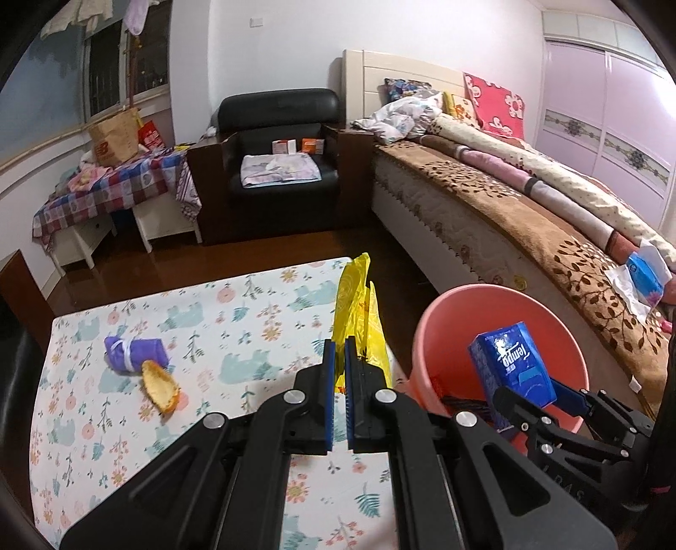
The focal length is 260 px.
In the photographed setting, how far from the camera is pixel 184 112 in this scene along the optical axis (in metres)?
1.25

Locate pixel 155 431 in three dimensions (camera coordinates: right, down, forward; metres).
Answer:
(-0.178, 0.147, 0.172)

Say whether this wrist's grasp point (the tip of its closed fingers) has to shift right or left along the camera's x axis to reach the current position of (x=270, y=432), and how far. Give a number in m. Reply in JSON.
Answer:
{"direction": "left", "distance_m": 0.018}

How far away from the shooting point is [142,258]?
120.2 centimetres

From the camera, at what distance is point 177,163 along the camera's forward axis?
0.98 metres

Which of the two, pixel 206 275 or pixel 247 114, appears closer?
pixel 206 275

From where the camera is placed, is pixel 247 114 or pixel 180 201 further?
pixel 247 114

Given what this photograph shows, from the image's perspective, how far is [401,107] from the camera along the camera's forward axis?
118.2cm

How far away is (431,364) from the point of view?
0.33 m

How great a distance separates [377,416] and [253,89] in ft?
6.39

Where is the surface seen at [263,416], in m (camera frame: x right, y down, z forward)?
(-0.022, 0.039, 0.065)

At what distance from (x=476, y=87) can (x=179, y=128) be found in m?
2.31

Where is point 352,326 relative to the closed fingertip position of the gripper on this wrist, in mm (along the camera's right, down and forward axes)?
(7, -10, 4)

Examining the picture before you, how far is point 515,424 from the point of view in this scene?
11.3 centimetres

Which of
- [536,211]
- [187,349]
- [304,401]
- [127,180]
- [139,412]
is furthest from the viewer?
[127,180]

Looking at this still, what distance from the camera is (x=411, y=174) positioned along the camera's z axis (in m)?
0.94

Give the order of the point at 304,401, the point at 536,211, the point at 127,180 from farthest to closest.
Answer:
the point at 127,180 → the point at 536,211 → the point at 304,401

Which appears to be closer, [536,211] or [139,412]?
[139,412]

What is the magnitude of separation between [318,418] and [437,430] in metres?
0.04

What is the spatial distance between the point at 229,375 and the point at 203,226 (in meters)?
1.19

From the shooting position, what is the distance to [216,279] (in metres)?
1.10

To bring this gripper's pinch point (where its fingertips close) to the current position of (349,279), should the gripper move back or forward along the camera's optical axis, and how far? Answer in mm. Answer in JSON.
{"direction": "forward", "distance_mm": 32}

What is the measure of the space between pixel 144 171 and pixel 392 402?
1416 millimetres

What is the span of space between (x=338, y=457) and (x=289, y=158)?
1.35 metres

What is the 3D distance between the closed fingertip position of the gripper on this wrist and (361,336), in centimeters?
1.3

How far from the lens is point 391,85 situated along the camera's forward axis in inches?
53.79

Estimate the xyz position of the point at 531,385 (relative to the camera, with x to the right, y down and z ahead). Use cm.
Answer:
(13.6, 7.5, 13.5)
